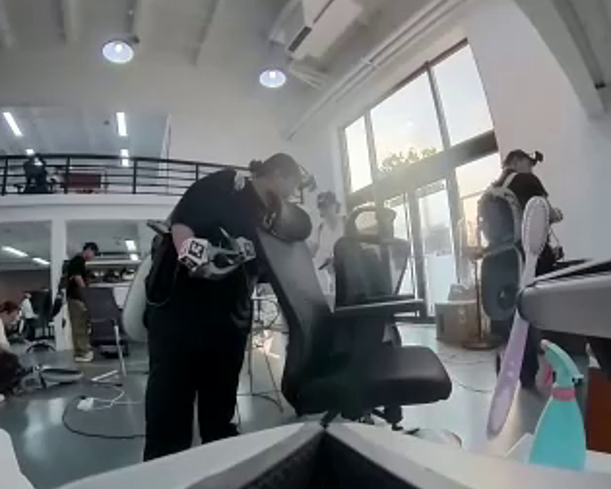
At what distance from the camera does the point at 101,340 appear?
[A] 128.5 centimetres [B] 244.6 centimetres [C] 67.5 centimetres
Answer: B
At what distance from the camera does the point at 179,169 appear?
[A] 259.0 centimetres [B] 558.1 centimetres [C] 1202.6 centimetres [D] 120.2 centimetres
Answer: B
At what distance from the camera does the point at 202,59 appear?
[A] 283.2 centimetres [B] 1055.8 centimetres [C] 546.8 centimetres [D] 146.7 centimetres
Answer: C
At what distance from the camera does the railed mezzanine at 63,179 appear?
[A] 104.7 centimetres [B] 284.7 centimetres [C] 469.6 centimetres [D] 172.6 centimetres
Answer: C
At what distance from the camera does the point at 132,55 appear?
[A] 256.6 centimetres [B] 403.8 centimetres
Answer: B
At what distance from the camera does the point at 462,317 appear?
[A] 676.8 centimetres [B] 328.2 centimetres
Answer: B
